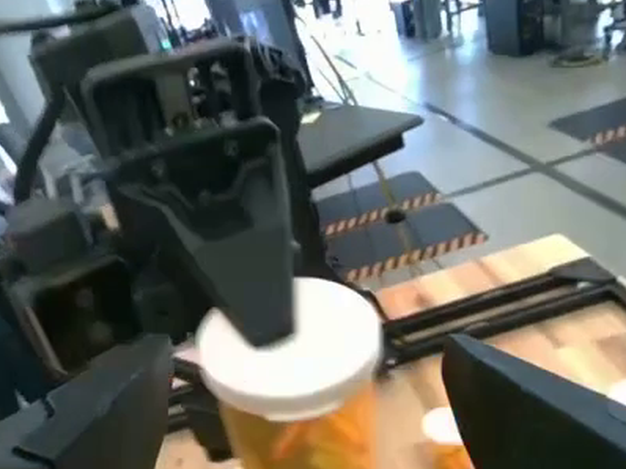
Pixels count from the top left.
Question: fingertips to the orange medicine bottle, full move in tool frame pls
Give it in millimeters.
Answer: 5 mm left, 6 mm down, 4 mm back

